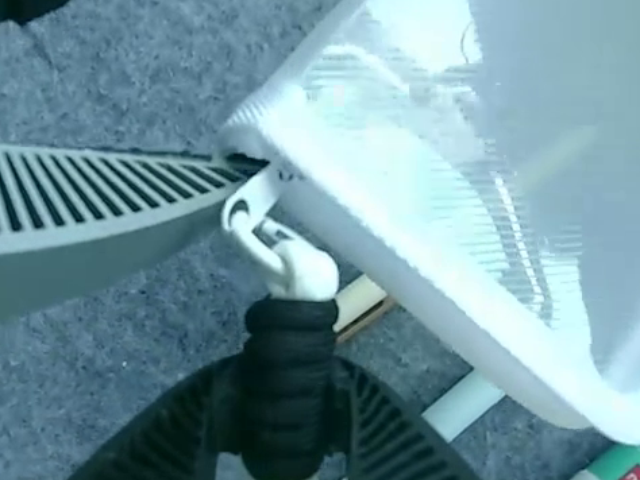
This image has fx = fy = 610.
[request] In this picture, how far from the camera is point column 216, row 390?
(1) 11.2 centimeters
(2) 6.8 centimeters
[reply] (1) 11.2 centimeters
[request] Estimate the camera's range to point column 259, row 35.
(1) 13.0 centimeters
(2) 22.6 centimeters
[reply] (2) 22.6 centimeters
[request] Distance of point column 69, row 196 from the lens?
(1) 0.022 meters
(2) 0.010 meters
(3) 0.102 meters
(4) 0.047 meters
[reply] (3) 0.102 meters
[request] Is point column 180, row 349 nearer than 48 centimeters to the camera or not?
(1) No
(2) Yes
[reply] (2) Yes
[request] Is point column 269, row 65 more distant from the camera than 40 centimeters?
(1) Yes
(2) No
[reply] (2) No
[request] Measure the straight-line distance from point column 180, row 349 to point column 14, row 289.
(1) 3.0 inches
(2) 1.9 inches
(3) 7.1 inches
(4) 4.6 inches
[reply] (4) 4.6 inches
